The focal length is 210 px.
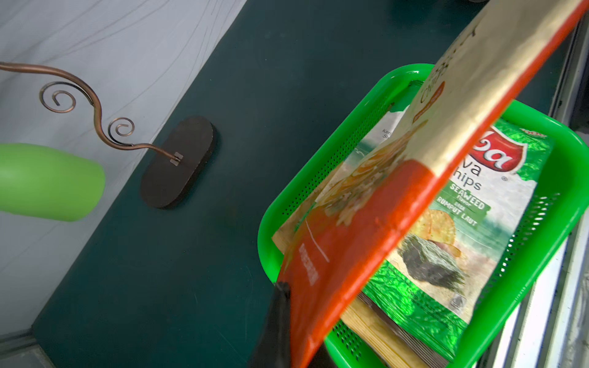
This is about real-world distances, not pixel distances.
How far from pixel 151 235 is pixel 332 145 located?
1.335 ft

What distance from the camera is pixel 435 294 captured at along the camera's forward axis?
211 millimetres

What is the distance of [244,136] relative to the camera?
453 mm

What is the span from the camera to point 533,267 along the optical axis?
0.214 metres

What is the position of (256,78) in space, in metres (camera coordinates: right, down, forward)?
(-0.083, -0.225, 0.493)

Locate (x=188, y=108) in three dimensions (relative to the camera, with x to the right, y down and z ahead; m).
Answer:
(-0.254, -0.163, 0.511)

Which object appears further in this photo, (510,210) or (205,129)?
(205,129)

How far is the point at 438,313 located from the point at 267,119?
404 millimetres

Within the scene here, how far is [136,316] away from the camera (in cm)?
38.9

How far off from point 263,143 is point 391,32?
0.359 meters

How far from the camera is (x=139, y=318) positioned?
0.386 meters

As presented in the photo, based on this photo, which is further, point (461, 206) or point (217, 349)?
point (217, 349)

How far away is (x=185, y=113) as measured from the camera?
19.97 inches

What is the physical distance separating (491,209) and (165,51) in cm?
62.9

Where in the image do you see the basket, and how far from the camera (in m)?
(318,153), 0.306 m

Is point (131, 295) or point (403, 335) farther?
point (131, 295)

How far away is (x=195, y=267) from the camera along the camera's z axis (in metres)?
0.393

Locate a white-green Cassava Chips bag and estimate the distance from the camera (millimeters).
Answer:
(478,216), 225 millimeters

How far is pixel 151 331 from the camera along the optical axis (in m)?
0.375
